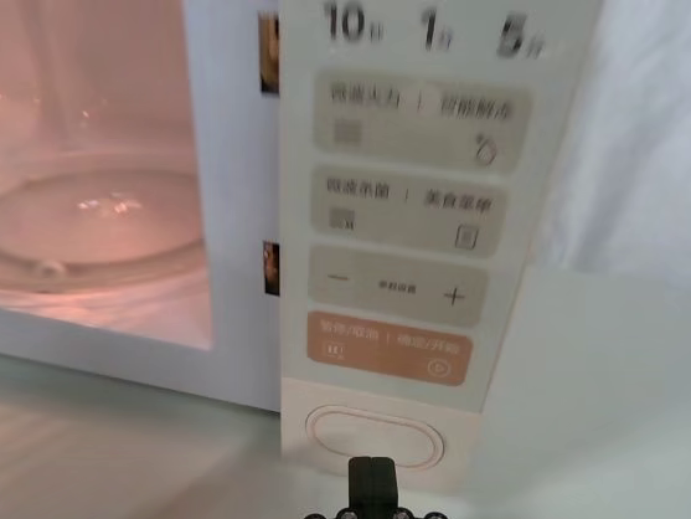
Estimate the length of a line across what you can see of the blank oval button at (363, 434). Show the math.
Real size ≈ 5.7 cm
Opposite edges: (307, 424), (443, 450)
Size in the image = sqrt((443 - 307)^2 + (450 - 424)^2) = 138 px
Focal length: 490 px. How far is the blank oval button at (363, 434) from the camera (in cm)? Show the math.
Distance = focal length * real size / size in the image = 490 * 5.7 / 138 = 20.2 cm
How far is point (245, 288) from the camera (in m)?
0.191
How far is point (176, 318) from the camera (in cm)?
24.9
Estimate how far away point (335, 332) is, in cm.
17.7
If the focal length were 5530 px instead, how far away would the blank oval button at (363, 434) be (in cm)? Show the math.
Distance = focal length * real size / size in the image = 5530 * 5.7 / 138 = 228.4 cm
